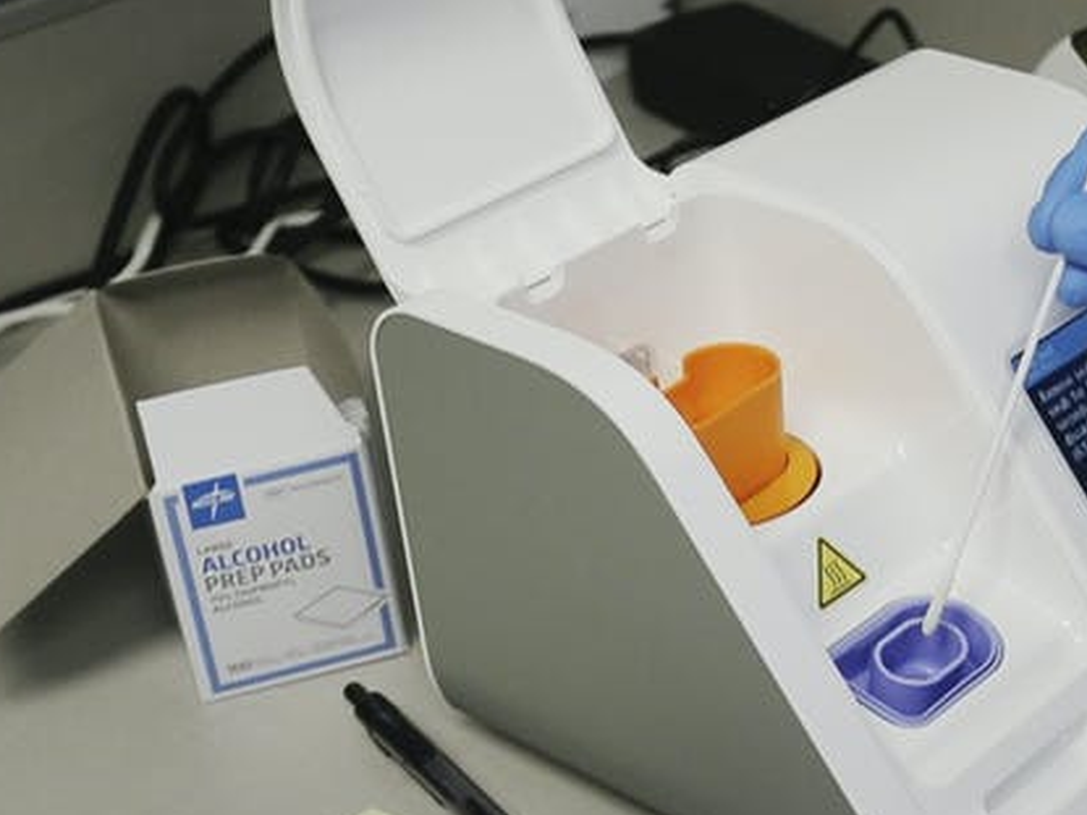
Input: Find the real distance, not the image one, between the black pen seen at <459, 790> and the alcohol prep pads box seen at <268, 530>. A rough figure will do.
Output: 3 inches.
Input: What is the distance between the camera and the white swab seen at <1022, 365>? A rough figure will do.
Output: 30 inches.
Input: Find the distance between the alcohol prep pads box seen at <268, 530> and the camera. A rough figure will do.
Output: 32 inches.
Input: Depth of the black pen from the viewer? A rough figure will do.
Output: 31 inches.
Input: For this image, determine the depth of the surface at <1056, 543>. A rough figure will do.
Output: 30 inches.
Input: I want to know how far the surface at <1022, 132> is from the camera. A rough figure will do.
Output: 32 inches.
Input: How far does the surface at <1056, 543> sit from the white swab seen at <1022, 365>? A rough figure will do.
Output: 2 inches.
